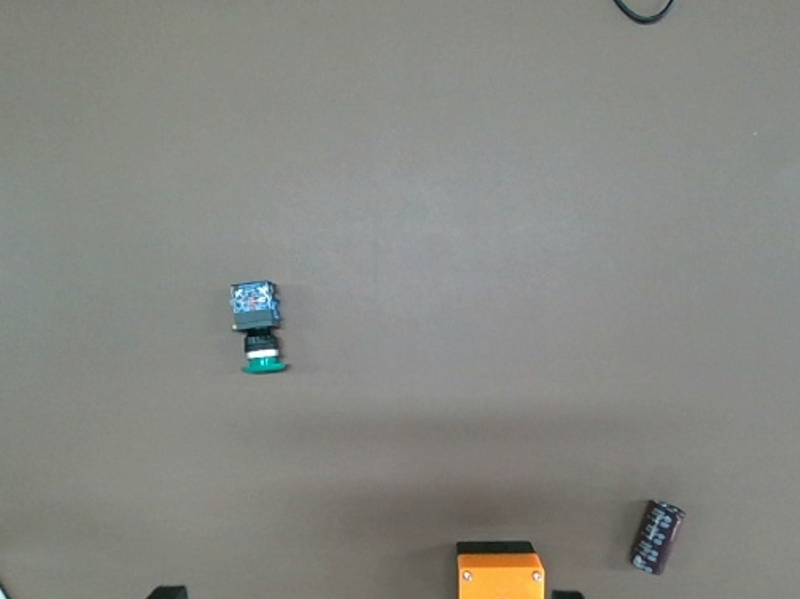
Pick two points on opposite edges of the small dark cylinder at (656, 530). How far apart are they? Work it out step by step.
True size ≈ 6.3 cm
Edge pixels: (642, 569), (667, 504)
Size in pixels = √((667 - 642)² + (569 - 504)²) = 70 px
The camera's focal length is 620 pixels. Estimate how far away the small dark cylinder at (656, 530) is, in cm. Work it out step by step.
Depth = focal length × true size / size in pixels = 620 × 6.3 / 70 = 55.8 cm
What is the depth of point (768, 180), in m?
0.535
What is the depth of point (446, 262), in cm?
54.9
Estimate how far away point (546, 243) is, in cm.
54.5
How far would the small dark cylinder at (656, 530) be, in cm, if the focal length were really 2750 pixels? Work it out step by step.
Depth = focal length × true size / size in pixels = 2750 × 6.3 / 70 = 247.5 cm
